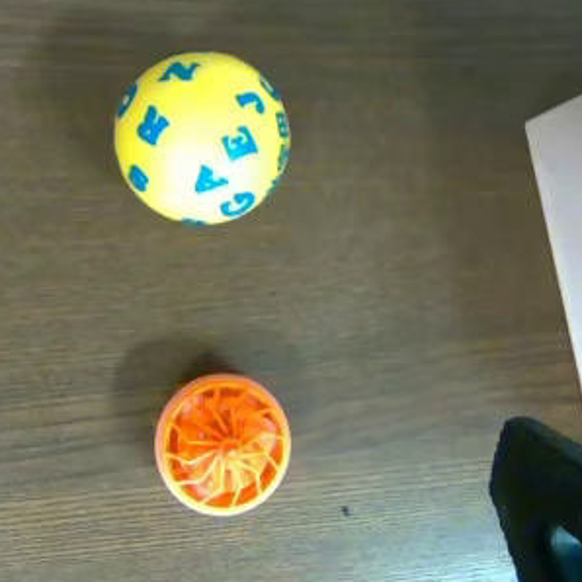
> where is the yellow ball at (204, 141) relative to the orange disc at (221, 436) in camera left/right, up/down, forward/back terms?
left by 0.3 inches / up by 4.2 inches / back by 0.8 inches
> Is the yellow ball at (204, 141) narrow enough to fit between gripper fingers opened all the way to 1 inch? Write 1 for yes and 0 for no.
0
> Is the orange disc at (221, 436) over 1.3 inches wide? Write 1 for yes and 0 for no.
1
